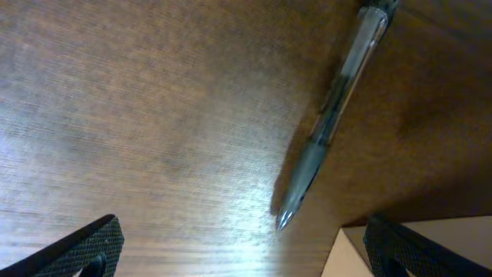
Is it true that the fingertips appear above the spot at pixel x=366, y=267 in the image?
Yes.
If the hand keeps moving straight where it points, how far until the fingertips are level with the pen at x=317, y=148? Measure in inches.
Close to 1.2 inches.
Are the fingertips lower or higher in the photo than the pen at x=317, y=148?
In the photo, the fingertips appear lower than the pen at x=317, y=148.
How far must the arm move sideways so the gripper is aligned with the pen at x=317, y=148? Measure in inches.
Something like 1.3 inches to the right.
